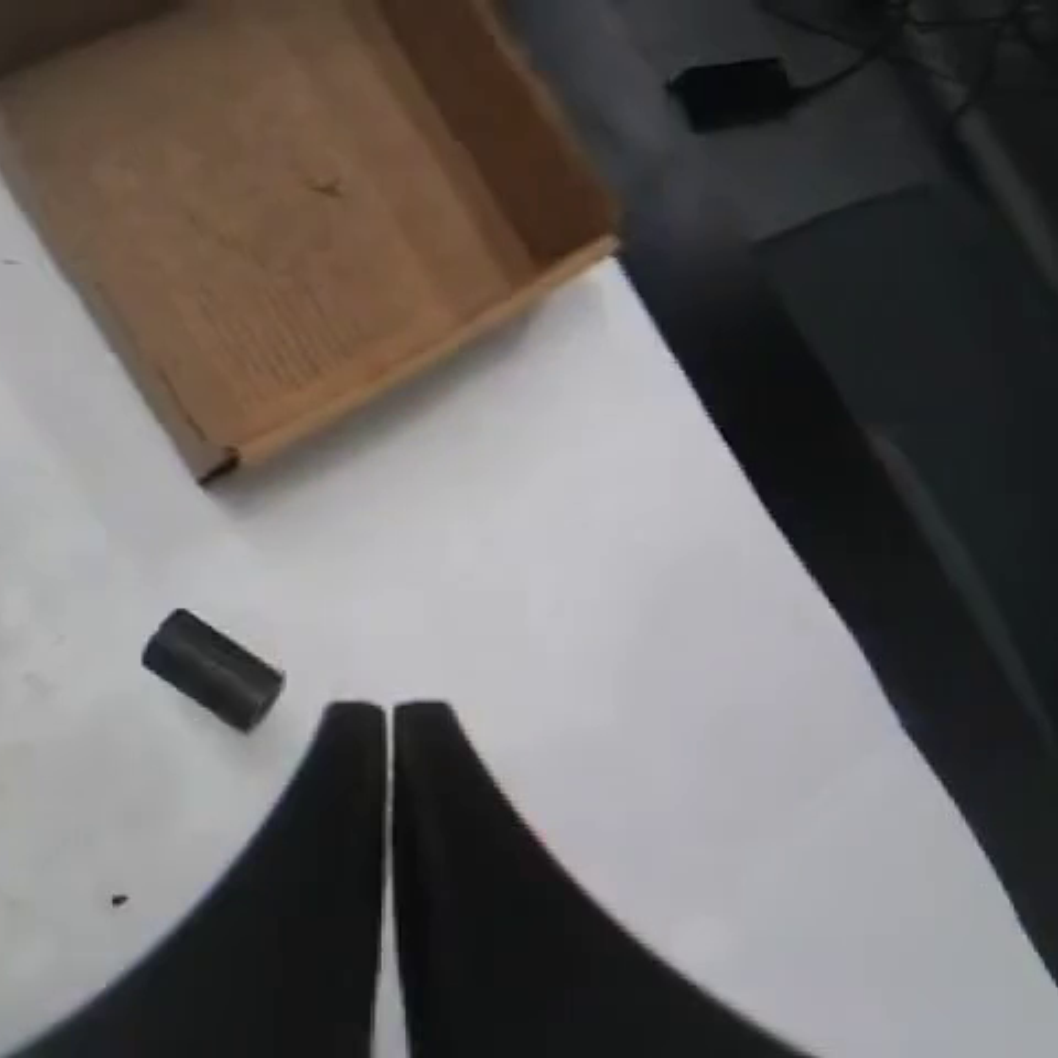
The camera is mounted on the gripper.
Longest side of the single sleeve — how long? 1.5 inches
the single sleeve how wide 0.8 inches
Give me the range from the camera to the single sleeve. 11.8 inches
